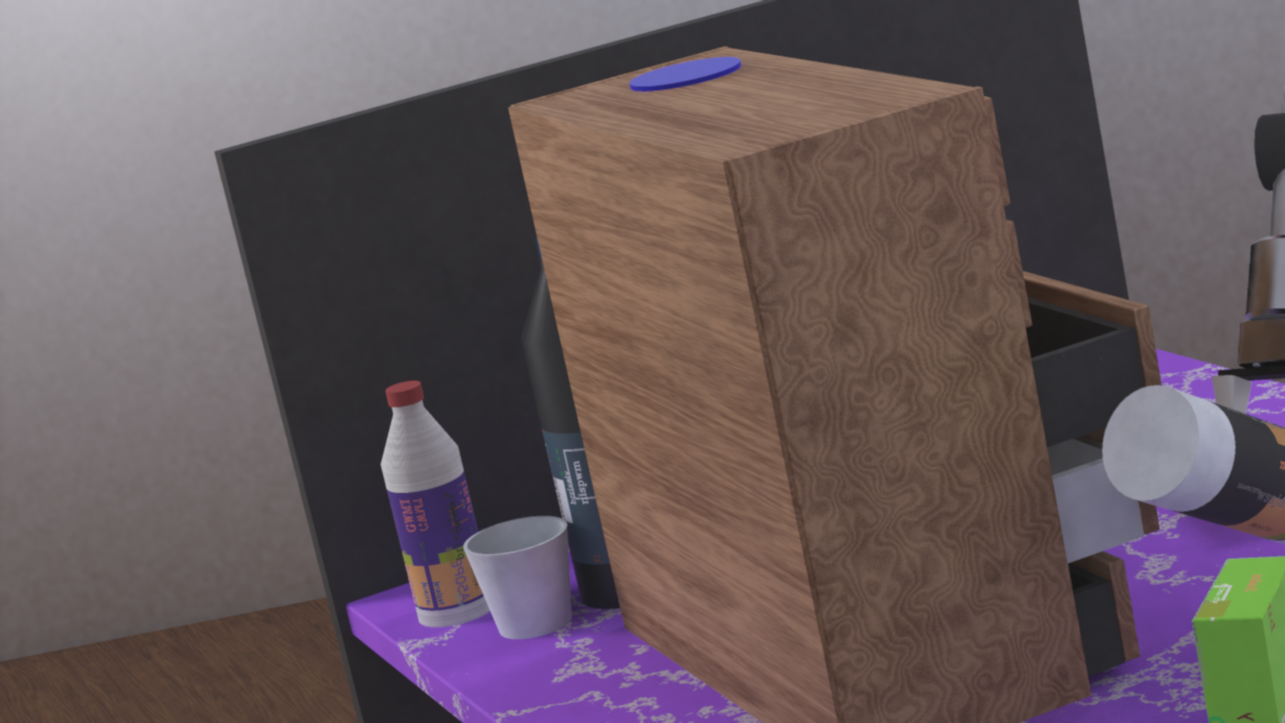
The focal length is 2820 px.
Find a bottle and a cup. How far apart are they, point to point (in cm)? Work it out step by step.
Bottle: at (430, 511), depth ≈ 234.8 cm
Cup: at (524, 574), depth ≈ 228.2 cm
Offset across the image ≈ 9.4 cm
Depth offset = 234.8 - 228.2 = 6.6 cm
Straight-line distance = √(offset across the image² + depth offset²) = √(9.4² + 6.6²) = 11.5 cm
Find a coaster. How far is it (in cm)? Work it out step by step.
Position in the image: (685, 74)
Opposite edges: (629, 85), (740, 63)
Apparent size = √((740 - 629)² + (85 - 63)²) = 113 px
Real size ≈ 8.5 cm
Depth = focal length × real size / apparent size = 2820 × 8.5 / 113 = 212.1 cm
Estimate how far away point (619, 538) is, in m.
2.23
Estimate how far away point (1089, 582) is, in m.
1.98
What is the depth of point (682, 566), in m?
2.10
